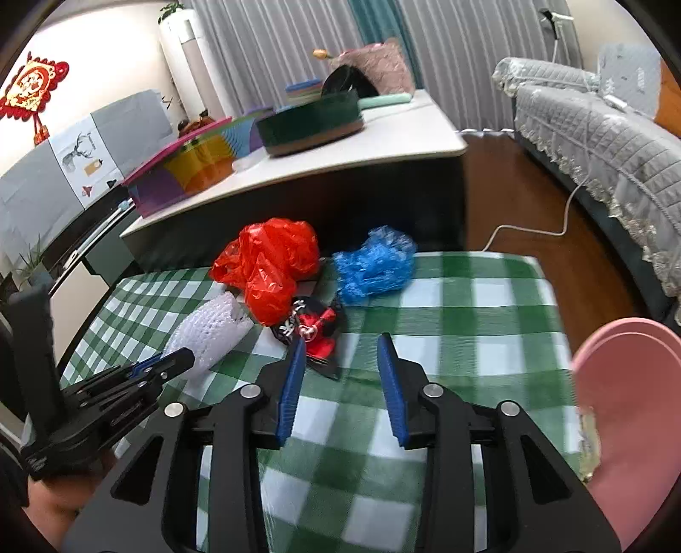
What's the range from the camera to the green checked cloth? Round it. From the lens, the green checked cloth is about 0.17 metres away.
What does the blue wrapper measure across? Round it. The true width of the blue wrapper is 0.05 metres.
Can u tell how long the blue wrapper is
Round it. Physically, the blue wrapper is about 0.07 metres in length.
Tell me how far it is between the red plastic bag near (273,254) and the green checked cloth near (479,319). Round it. The green checked cloth near (479,319) lies at a distance from the red plastic bag near (273,254) of about 0.16 metres.
